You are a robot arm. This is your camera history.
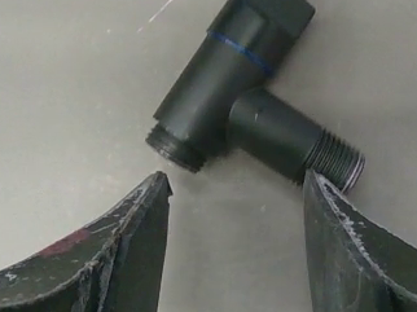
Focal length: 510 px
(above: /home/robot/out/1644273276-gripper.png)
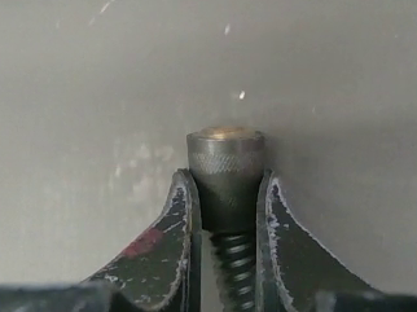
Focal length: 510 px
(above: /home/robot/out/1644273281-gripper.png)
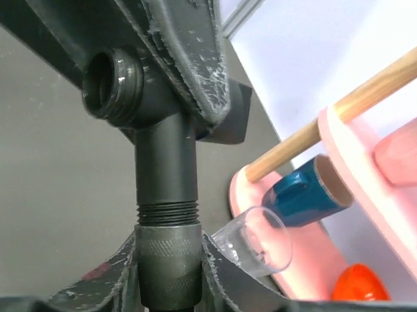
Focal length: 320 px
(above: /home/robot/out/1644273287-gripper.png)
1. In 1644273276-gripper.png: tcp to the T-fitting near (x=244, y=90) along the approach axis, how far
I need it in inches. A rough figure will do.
Approximately 1 inch
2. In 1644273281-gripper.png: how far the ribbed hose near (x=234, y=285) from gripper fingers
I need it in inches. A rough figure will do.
Approximately 1 inch
